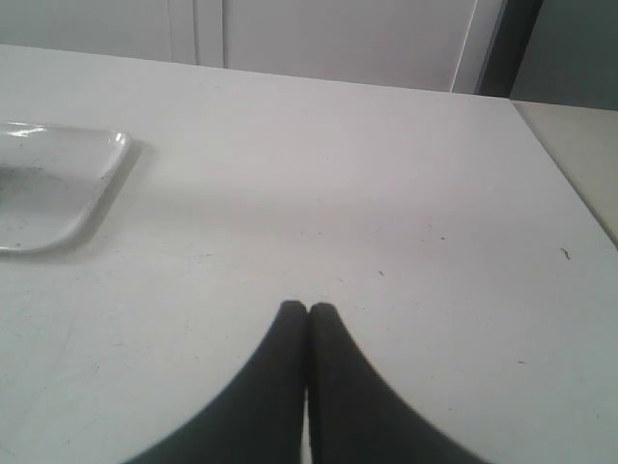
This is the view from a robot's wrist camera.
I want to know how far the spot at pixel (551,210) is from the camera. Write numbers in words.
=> Forty-seven centimetres.
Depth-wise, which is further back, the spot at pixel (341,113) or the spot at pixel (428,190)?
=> The spot at pixel (341,113).
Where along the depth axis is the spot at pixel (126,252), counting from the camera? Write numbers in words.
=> Thirty-six centimetres.
